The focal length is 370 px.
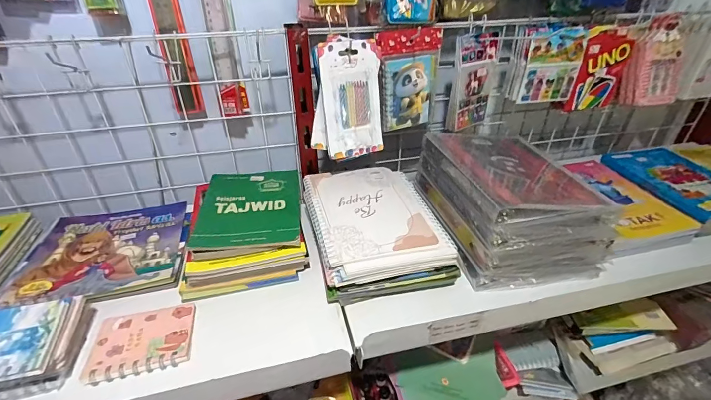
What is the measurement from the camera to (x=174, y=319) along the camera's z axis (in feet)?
1.398

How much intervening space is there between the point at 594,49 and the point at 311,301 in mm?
597

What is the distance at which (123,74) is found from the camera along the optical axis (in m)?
0.577

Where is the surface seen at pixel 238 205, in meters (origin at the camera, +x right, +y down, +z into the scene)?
(-0.167, 0.008, 0.521)

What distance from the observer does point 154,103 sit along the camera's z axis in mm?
615

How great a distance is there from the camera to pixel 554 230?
1.472ft

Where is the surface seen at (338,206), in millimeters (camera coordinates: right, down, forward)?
(-23, 9, 509)

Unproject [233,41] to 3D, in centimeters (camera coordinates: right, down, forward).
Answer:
(-18.5, -24.0, 55.4)

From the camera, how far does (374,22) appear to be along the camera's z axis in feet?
1.750

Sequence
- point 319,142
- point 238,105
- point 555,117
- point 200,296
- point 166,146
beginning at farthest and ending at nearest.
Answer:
point 555,117, point 166,146, point 238,105, point 319,142, point 200,296

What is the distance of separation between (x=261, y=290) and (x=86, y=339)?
0.649ft

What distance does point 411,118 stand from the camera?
0.594 m

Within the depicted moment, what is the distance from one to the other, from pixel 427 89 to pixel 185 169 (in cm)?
46.3

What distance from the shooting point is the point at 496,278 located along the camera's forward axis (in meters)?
0.466

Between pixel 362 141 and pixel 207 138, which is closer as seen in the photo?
pixel 362 141

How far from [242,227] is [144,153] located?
0.318m

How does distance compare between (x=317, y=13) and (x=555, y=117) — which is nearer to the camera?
(x=317, y=13)

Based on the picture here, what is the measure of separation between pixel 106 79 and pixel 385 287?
541mm

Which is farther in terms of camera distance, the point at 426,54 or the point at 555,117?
the point at 555,117

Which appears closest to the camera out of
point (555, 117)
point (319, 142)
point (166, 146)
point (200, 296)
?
point (200, 296)

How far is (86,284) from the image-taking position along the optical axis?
1.540ft

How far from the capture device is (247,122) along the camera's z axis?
671 mm

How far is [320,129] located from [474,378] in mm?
438
